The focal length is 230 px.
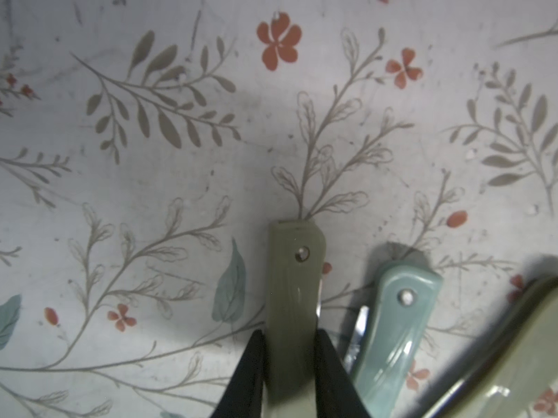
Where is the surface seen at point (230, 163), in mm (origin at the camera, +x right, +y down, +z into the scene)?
(-19, -17, 92)

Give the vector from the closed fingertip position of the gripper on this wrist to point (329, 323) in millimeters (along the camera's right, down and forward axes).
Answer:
(17, -5, 3)

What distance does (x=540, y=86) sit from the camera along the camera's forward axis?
0.258ft

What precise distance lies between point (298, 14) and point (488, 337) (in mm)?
139

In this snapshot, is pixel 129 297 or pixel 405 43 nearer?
pixel 405 43

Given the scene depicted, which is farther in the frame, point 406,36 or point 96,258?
point 96,258

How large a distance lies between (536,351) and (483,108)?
0.087 meters

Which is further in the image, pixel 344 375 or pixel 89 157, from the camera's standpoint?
pixel 89 157

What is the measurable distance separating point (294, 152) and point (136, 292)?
88mm

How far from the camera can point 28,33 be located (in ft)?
0.300

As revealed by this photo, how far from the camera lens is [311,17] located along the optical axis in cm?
8.2

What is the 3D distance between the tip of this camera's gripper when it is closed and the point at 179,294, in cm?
4.9

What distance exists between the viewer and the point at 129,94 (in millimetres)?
92

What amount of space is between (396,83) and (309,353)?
0.324ft

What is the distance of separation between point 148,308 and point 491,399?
14.5 cm

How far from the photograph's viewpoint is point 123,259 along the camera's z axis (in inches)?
4.02

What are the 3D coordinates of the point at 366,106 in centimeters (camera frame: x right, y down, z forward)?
(3.2, -3.5, 8.5)

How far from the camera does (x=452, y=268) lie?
90mm

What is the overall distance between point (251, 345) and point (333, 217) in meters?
0.053

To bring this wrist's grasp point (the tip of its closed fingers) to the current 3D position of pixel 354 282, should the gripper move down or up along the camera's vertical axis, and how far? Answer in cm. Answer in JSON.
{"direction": "up", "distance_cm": 2.2}

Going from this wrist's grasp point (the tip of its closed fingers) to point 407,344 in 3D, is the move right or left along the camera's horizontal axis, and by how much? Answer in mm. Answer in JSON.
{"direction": "right", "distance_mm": 47}

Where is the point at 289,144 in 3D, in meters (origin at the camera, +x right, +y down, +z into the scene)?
(0.004, -0.023, 0.089)

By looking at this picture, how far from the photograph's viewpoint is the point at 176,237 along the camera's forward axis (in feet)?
0.323

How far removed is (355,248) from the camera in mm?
93

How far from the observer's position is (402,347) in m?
0.092
